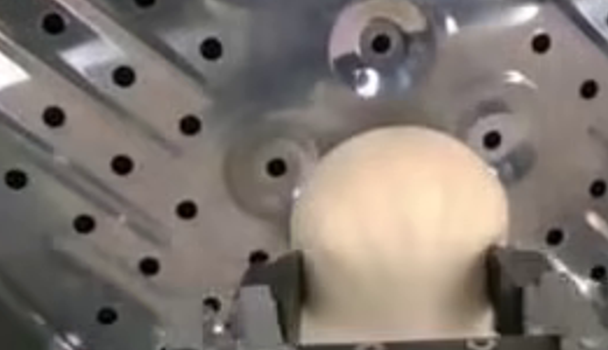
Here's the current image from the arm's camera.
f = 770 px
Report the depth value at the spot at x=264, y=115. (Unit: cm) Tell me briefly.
Maybe 24.4 centimetres.
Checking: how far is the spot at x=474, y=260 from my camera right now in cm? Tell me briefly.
It's 23.9 centimetres away.
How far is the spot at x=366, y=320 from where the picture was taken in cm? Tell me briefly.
The spot at x=366, y=320 sits about 24.0 centimetres away.
